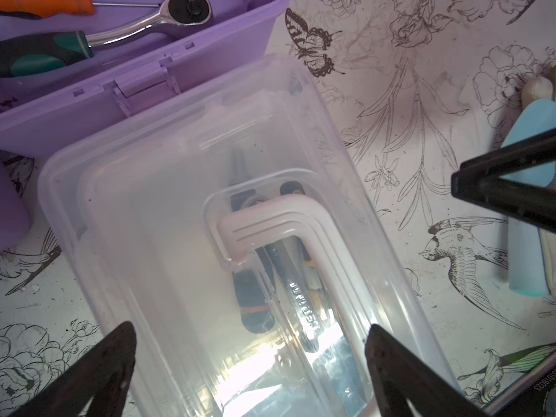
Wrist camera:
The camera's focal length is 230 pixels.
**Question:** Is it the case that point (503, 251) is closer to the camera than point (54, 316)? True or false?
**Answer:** False.

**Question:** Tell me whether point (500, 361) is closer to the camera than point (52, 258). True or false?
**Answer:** False.

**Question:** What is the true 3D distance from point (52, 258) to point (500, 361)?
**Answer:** 48.6 centimeters or so.

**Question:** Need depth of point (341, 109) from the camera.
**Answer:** About 26.5 centimeters from the camera.

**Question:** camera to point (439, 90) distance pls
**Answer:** It's about 29.5 centimeters away.

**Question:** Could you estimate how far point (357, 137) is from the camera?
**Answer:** About 26.8 centimeters from the camera.

